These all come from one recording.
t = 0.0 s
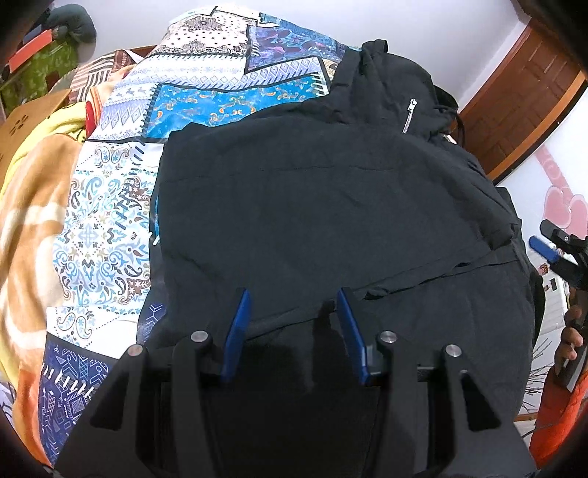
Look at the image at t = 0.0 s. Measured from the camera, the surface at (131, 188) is 7.4 in away.
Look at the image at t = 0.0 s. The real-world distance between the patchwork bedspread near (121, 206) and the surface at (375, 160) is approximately 10.3 in.
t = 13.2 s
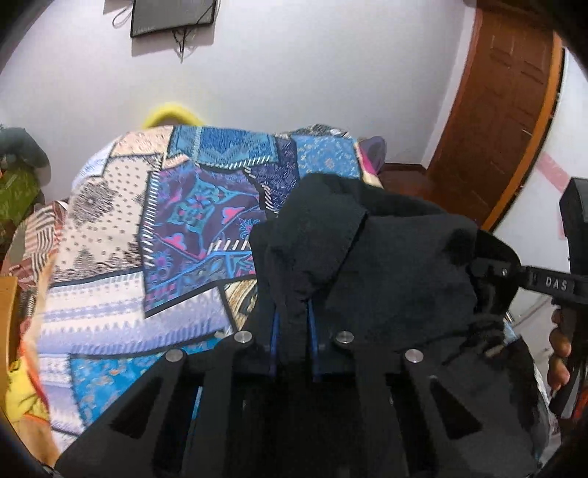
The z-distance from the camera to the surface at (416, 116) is 57.0 in.
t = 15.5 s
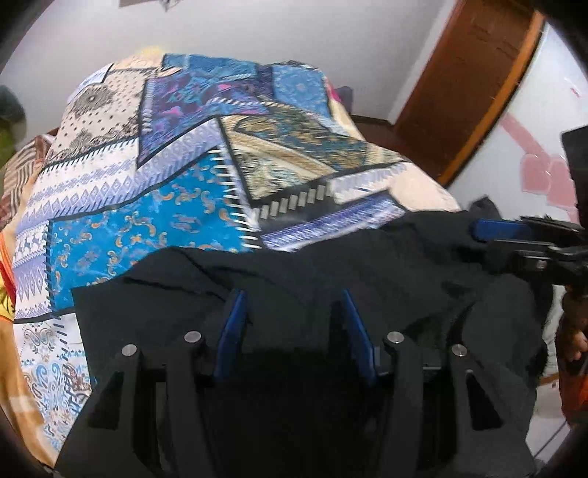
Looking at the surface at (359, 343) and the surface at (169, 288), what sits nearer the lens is the surface at (359, 343).
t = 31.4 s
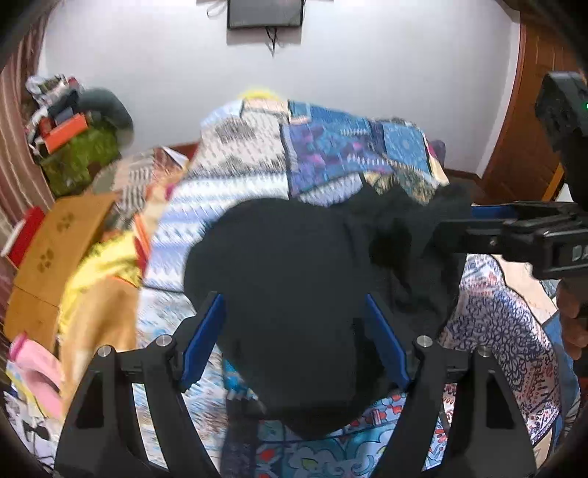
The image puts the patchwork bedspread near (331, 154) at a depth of 15.7 in.
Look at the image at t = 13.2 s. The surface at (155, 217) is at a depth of 11.3 in.
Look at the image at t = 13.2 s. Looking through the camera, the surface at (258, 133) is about 19.3 in away.
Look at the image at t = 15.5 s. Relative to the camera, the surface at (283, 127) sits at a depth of 9.3 in.
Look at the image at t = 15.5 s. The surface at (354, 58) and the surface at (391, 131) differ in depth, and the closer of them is the surface at (354, 58).
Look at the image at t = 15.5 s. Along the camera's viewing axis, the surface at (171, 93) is 11.2 in out.
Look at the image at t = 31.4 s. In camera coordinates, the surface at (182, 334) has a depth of 2.9 in.
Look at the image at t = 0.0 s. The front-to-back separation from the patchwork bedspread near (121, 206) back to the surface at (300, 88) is 4.2 in.
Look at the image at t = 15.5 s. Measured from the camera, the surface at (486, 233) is 5.4 in away.
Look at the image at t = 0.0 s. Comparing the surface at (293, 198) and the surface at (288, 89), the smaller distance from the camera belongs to the surface at (293, 198).
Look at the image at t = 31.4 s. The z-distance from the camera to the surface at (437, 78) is 41.3 in.
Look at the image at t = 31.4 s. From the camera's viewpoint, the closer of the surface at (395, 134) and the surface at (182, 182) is the surface at (182, 182).
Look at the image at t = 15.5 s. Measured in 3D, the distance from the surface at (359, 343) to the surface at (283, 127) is 9.1 in.
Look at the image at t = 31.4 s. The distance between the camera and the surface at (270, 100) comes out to 23.1 in.
